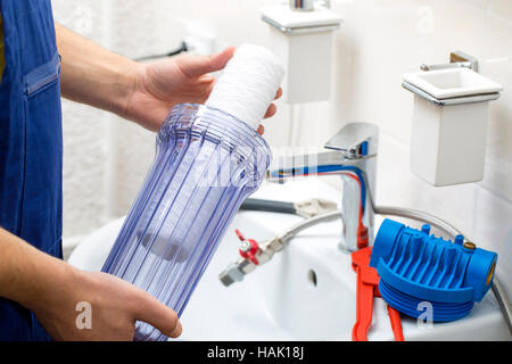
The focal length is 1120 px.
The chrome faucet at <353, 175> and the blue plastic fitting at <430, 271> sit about 0.17 m from each other.
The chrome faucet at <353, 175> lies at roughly 1.31 m from the camera.
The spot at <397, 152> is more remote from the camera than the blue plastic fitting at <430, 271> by 0.19 m.
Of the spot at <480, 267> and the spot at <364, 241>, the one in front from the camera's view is the spot at <480, 267>.
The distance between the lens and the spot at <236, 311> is 1.46 m.
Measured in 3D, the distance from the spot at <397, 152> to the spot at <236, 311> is 0.30 m.
